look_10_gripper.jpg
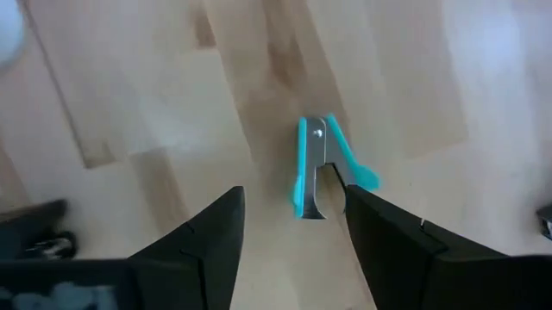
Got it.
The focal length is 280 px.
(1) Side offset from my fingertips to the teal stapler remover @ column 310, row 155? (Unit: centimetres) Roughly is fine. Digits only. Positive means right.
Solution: +1
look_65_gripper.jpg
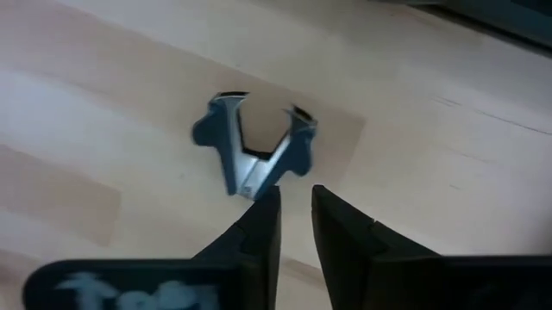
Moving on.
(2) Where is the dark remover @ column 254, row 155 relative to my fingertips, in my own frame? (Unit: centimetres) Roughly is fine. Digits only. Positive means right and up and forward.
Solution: -2, +1, +3
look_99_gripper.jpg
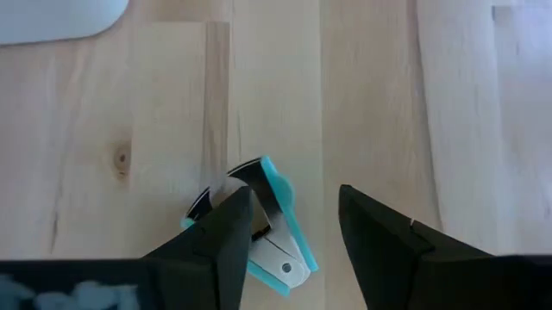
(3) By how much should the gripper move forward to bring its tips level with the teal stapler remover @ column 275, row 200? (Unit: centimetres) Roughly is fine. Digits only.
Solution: 1
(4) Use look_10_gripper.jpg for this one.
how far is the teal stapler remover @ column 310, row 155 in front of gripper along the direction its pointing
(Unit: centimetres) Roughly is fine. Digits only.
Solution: 5
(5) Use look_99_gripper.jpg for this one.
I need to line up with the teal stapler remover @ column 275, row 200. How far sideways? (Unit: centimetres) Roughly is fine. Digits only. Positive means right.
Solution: -1
